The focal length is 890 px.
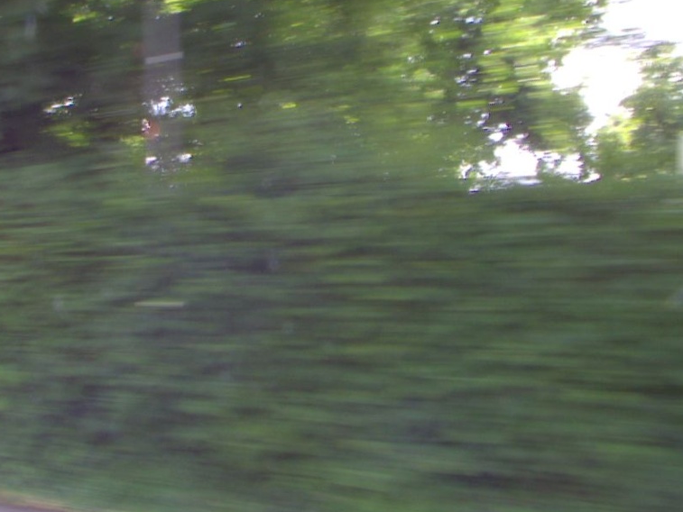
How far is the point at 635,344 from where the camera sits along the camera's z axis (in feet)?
14.7

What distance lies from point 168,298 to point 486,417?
1968mm

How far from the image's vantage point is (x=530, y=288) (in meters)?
4.51

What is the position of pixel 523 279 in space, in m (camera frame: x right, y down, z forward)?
(0.87, 0.12, 4.52)

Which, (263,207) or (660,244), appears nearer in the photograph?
(660,244)

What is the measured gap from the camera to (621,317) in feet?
14.4

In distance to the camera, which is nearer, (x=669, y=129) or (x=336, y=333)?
(x=336, y=333)

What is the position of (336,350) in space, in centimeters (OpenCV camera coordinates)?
(-4, 50, 492)

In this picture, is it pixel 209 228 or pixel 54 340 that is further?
pixel 54 340

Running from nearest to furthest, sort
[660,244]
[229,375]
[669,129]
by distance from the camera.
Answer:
1. [660,244]
2. [229,375]
3. [669,129]

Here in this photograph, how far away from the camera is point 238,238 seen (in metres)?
5.09

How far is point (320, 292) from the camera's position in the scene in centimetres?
497

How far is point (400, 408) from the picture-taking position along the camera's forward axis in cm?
503

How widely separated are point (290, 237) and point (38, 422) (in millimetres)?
2433

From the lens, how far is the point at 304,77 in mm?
5173

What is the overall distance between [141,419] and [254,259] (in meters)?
1.22

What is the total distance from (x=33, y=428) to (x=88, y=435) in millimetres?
385

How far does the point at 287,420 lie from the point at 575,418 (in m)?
1.50

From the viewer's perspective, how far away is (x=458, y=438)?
4.79 m

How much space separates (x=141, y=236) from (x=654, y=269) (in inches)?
114

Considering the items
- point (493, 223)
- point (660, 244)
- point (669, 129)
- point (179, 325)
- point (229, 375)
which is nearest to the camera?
point (660, 244)

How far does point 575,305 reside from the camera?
178 inches

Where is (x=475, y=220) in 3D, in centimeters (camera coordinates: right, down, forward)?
(66, -17, 471)
